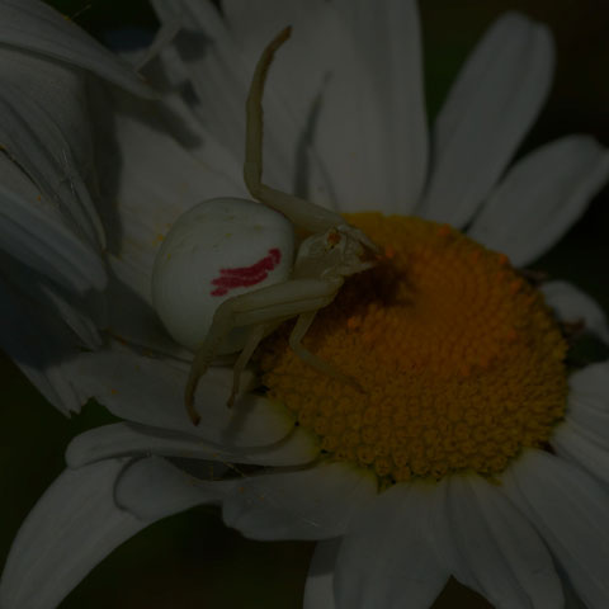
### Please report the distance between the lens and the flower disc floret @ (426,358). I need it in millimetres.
75 millimetres

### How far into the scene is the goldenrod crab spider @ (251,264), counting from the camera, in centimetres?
7.3 centimetres

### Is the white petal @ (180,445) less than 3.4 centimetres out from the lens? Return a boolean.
false

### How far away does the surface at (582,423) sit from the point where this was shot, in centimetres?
7.9 centimetres

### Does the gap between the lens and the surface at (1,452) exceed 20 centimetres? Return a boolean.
false

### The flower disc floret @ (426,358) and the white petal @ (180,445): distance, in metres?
0.015 metres

